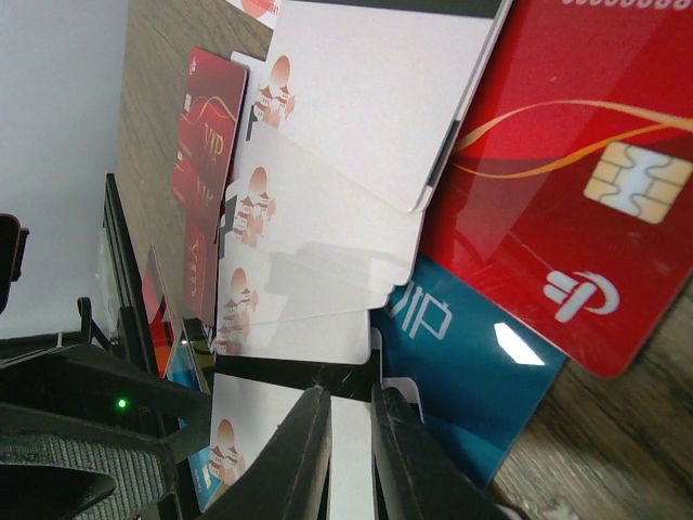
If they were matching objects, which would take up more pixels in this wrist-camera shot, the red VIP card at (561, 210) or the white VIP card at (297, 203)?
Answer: the red VIP card
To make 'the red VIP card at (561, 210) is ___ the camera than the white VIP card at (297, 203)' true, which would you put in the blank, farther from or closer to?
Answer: closer to
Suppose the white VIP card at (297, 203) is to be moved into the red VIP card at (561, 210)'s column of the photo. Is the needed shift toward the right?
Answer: yes
